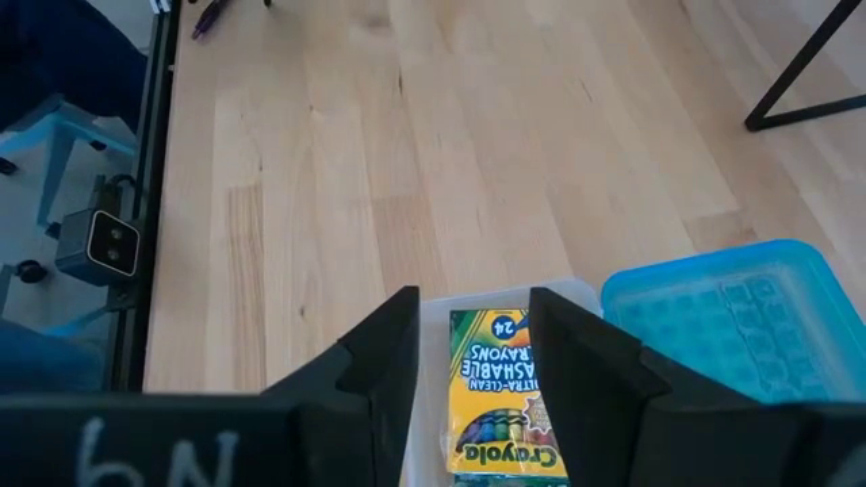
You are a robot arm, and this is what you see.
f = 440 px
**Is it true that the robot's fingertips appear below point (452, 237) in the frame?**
yes

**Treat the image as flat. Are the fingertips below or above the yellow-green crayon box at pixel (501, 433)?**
above

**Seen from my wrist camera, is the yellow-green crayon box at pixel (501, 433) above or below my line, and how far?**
down 5.2 in

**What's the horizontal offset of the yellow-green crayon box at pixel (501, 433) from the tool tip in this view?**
right 1.2 in

